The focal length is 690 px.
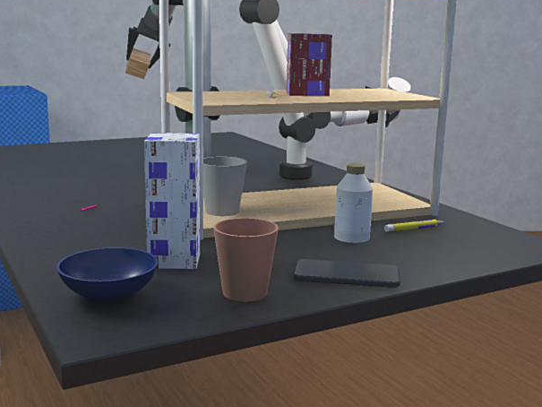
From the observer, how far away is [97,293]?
85.7 cm

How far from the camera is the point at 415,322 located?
2.735 m

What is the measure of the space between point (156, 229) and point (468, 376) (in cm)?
165.9

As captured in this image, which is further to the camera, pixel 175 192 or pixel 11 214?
pixel 11 214

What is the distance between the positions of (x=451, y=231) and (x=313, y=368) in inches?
49.52

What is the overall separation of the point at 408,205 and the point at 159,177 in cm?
55.2

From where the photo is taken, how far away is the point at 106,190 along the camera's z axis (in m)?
1.453

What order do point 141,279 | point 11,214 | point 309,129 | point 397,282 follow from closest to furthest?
point 141,279 → point 397,282 → point 11,214 → point 309,129

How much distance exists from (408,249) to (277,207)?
0.921ft

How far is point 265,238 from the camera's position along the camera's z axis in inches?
34.37

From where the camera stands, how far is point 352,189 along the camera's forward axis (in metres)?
1.127

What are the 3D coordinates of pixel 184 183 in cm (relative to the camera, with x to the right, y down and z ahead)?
(-12.3, -2.9, 97.5)

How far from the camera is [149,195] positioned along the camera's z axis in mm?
979

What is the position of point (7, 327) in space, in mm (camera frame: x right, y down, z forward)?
(-997, 470, 2607)

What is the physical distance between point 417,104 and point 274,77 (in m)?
0.380

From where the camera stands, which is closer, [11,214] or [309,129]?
[11,214]

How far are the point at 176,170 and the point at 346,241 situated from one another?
0.334m

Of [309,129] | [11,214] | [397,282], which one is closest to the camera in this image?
[397,282]

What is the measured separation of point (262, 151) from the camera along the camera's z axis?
6.336ft

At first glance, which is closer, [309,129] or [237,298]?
[237,298]

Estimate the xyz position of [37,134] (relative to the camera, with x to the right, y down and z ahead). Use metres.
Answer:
(-0.900, -0.264, 2.651)

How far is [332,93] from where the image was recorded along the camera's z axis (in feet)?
4.353

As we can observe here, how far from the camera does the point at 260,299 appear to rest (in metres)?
0.905
